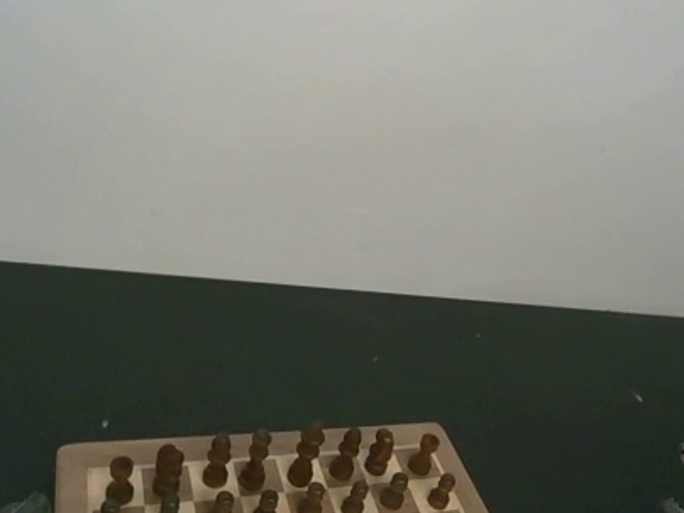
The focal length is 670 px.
1. Give me the range from the camera to the surface at <95, 19>.
That's 542 mm.
2. Depth-wise, which is further back, the surface at <17, 117> or the surface at <464, 325>?
I'd go with the surface at <464, 325>.
3. How far is the surface at <452, 264> from me, looking through this camera?
Around 752 mm.
4. How far does the surface at <93, 408> lie from the point of view of this shot?
Maybe 491 mm.
5. how far away is the surface at <451, 479> from the camera in this shot
444 mm, roughly.
6. Depth of the surface at <14, 400> from the viewer?
Somewhere near 481 mm.
